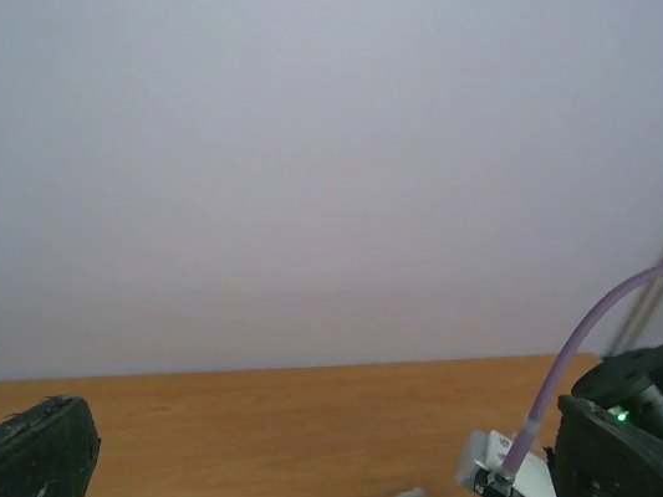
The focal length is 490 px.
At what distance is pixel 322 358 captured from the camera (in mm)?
787

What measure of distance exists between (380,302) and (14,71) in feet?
1.811

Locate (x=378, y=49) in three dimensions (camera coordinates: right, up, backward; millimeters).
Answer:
(55, 231, -567)

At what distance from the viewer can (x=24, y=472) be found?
72mm

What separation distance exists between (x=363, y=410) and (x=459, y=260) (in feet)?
0.889

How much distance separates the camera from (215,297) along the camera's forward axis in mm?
680

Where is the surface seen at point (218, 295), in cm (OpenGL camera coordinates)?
(-15.9, -6.6, -67.8)

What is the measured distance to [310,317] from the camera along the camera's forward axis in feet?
2.427

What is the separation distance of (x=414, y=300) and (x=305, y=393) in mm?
224

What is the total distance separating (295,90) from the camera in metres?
0.566

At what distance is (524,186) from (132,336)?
0.604m

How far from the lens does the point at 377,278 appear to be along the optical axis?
28.93 inches

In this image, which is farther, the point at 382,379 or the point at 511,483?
the point at 382,379

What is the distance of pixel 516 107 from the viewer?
0.651m

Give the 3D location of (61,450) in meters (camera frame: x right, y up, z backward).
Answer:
(-0.047, -0.035, -0.082)

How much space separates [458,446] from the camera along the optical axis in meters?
0.665

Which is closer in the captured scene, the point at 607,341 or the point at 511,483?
the point at 511,483

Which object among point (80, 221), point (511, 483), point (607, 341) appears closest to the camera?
point (511, 483)

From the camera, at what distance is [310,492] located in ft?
1.930

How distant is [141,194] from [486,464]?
0.471 m

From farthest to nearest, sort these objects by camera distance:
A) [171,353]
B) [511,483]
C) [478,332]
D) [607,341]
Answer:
[607,341] → [478,332] → [171,353] → [511,483]

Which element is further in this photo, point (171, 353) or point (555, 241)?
point (555, 241)

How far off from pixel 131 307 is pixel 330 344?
1.005ft
